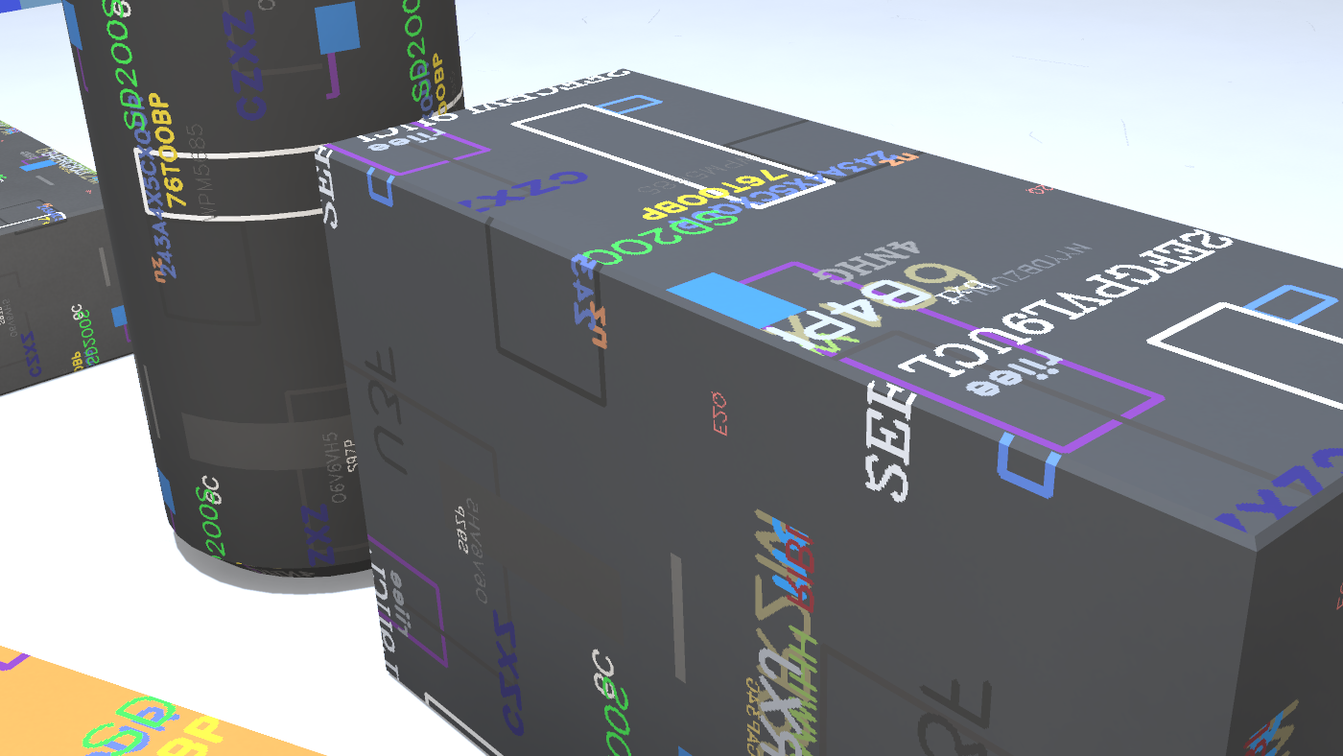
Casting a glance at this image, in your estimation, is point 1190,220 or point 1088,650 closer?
point 1088,650

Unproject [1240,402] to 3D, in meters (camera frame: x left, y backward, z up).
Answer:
(-0.054, -0.149, -0.002)

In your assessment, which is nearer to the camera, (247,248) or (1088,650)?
(1088,650)

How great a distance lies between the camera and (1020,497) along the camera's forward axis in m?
0.14

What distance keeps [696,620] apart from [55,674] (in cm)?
10.5

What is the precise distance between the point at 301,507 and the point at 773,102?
0.34 meters

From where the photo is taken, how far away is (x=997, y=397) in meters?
0.15

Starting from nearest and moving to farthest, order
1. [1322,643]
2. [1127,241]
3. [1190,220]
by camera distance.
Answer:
[1322,643], [1127,241], [1190,220]

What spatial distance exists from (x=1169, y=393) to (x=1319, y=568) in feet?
0.07

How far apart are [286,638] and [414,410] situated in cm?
7.3

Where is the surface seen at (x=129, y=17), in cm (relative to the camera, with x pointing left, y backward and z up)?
(8.7, -25.2, 5.8)

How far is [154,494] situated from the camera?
33.3 cm

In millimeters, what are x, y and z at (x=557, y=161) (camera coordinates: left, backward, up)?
(16, -221, 30)

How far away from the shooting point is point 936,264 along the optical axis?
182mm

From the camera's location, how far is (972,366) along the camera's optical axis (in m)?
0.16

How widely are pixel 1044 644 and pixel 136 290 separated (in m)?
0.19

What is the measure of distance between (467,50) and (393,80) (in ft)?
1.35

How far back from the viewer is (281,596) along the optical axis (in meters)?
0.30

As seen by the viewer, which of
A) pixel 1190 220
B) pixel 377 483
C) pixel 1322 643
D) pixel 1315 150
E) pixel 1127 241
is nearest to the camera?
pixel 1322 643

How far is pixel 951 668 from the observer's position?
0.16 metres

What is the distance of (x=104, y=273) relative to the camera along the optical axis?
15.19 inches

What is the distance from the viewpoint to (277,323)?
272mm
